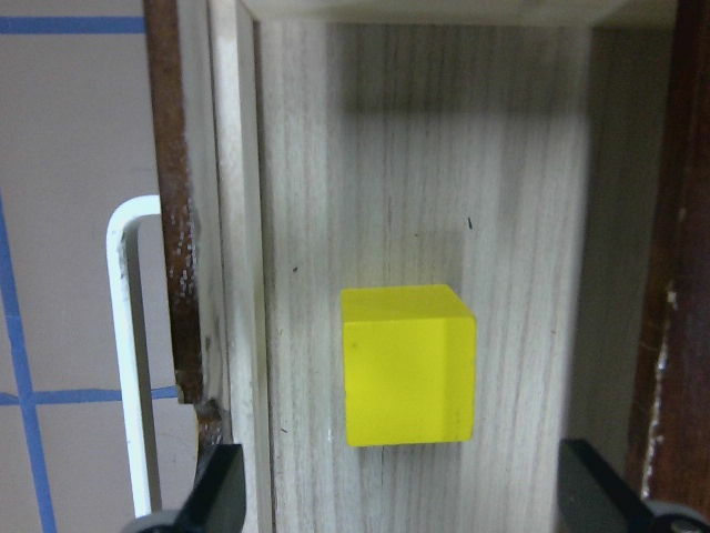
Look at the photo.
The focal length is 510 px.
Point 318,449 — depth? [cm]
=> 24.9 centimetres
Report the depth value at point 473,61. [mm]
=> 212 millimetres
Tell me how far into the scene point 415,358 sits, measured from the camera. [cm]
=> 18.9 centimetres
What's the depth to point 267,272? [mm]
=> 226 millimetres
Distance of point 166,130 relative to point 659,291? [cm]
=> 15.0 centimetres
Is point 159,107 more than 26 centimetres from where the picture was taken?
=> No
